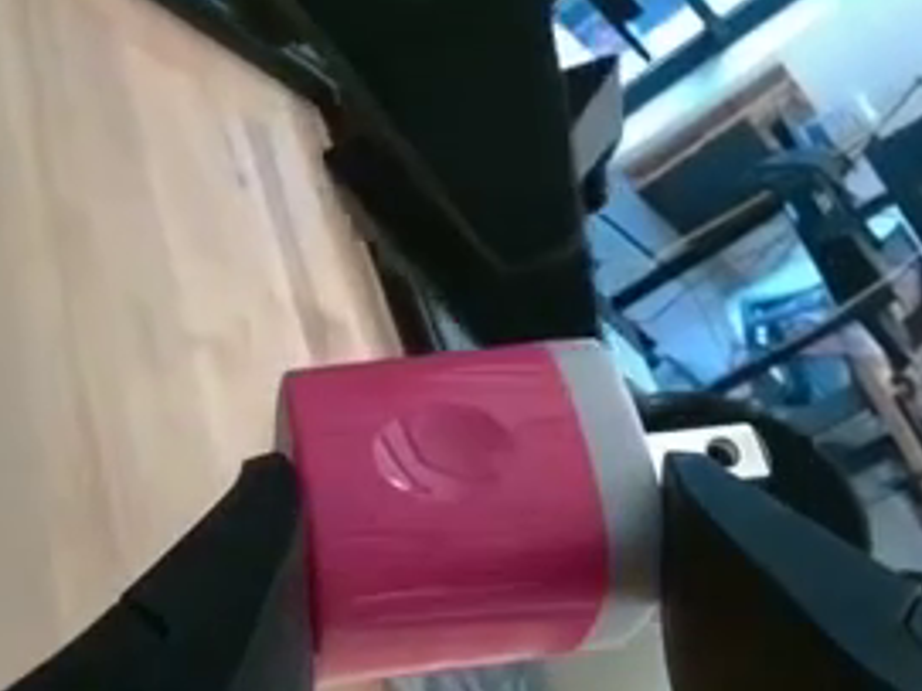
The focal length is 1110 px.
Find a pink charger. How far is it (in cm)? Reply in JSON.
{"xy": [471, 451], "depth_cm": 10.3}
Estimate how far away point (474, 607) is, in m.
0.100
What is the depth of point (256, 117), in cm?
63.6
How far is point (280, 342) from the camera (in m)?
0.526
